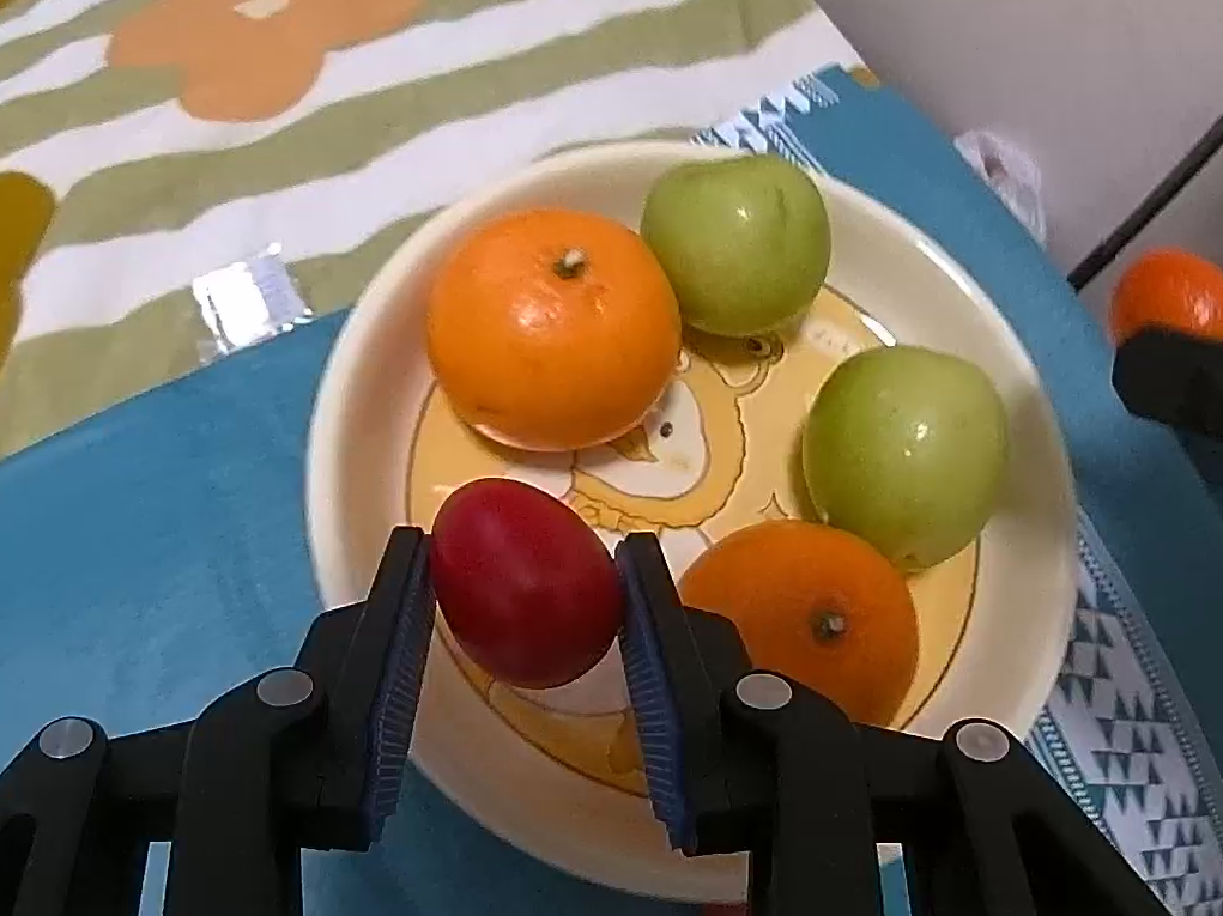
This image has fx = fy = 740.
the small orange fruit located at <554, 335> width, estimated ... 58 mm
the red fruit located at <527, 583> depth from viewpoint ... 100 mm
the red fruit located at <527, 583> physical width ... 26 mm
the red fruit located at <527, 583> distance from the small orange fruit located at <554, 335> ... 67 mm
